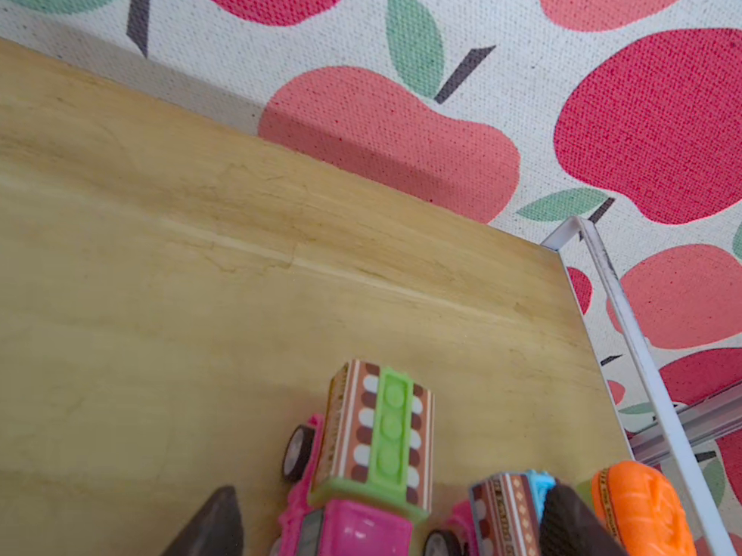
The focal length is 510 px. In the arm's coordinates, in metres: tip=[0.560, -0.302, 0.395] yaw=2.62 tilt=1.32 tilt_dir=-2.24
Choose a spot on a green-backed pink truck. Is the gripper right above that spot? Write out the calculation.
Green-backed pink truck: at (348, 521)
Spot straight below the gripper: (354, 535)
Gap right in the picture ≈ -0.001 m
Gap up in the picture ≈ 0.002 m
Picture right, in the arm's axes = (cos(yaw), sin(yaw)) = (cos(2.62), sin(2.62)) = (-0.867, 0.498)
Picture up, in the arm's axes = (-sin(yaw), cos(yaw)) = (-0.498, -0.867)
Move = gap right × picture right + gap up × picture up = -0.001 × (-0.867, 0.498) + 0.002 × (-0.498, -0.867) = (0.000, -0.002) m
Goal = tip + move = (0.560, -0.302) + (0.000, -0.002) = (0.560, -0.304) m
Distance to move = √(0.000² + (-0.002)²) = 0.002 m
Lined up (within 0.02 m)? 0.002 < 0.02, so yes
